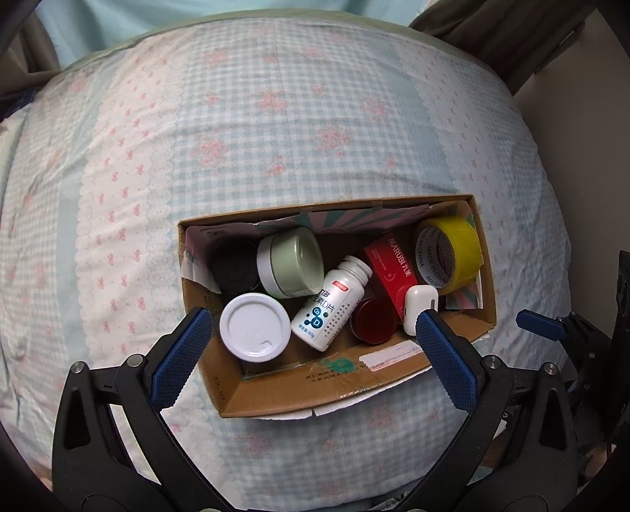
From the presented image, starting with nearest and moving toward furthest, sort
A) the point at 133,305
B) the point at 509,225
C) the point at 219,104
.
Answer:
the point at 133,305 < the point at 219,104 < the point at 509,225

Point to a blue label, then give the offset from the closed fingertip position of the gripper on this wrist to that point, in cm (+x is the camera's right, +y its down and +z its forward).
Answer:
(331, 303), offset (1.6, 2.9, 11.1)

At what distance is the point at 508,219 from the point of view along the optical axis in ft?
1.232

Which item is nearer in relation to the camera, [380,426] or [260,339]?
[260,339]

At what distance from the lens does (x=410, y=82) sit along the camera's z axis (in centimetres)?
38.1

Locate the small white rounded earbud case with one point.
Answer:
(419,309)

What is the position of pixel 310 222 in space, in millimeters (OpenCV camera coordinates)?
(-5, -18, 237)

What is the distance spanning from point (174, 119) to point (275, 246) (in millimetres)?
263

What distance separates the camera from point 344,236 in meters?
0.298

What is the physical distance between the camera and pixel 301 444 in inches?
9.43

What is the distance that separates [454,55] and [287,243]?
2.293ft

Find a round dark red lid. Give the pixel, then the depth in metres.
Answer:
[374,321], 0.255 metres

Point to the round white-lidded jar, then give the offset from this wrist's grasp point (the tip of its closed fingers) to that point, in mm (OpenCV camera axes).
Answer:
[254,328], offset (-58, 48, 85)

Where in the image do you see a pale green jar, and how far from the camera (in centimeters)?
(289,262), 21.5 centimeters

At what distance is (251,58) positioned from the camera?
0.325 m

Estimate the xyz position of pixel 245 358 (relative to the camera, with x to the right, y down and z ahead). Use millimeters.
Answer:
(-68, 113, 207)

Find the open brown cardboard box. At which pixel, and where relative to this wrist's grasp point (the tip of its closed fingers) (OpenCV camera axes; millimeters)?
(315, 388), offset (0, 102, 65)

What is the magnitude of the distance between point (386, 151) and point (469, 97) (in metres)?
0.344

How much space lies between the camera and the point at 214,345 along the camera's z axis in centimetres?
19.5

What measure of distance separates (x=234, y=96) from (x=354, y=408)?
479 millimetres

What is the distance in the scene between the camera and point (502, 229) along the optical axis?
0.368 metres

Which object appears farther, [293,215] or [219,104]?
[219,104]

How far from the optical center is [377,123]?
0.342 m
